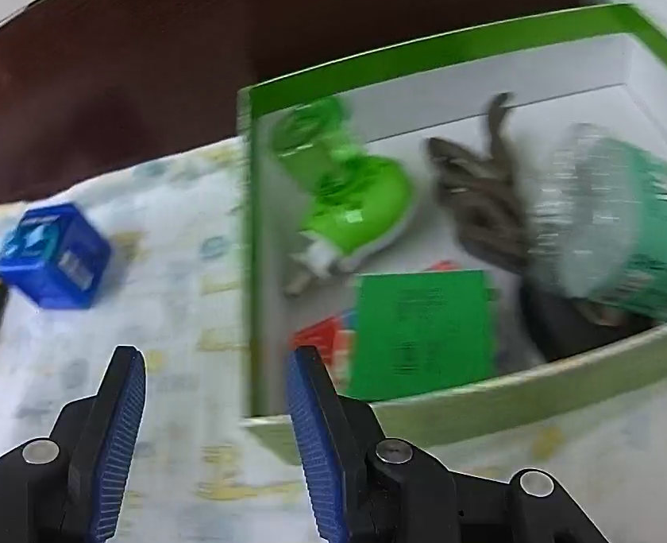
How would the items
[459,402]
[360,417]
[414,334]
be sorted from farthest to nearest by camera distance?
[414,334], [459,402], [360,417]

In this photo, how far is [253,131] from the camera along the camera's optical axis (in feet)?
0.889

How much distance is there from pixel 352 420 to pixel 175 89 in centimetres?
27.4

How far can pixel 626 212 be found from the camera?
145 millimetres

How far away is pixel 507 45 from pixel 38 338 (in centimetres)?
36.9

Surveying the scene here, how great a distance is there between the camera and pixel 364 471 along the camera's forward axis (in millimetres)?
78

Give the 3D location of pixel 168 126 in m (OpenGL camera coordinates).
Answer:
(-0.113, 0.102, -0.319)

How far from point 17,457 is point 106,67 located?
0.283m

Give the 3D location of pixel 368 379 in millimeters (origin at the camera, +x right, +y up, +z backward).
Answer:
(15, -43, -192)

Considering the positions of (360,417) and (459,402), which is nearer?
(360,417)

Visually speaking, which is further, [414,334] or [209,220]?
[209,220]

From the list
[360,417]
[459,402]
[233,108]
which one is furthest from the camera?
[233,108]

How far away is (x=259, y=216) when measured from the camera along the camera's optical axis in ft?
0.780

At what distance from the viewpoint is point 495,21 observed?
11.09 inches

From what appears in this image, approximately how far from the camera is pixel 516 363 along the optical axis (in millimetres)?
217

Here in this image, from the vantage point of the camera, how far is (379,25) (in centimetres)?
27.8

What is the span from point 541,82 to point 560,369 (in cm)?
22.6

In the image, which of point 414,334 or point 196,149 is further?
point 196,149

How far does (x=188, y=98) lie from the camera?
0.304m

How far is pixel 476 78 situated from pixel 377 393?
0.213 m

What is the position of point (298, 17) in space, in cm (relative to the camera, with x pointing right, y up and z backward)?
(-1.5, 15.3, -26.8)

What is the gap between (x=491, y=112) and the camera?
260 millimetres
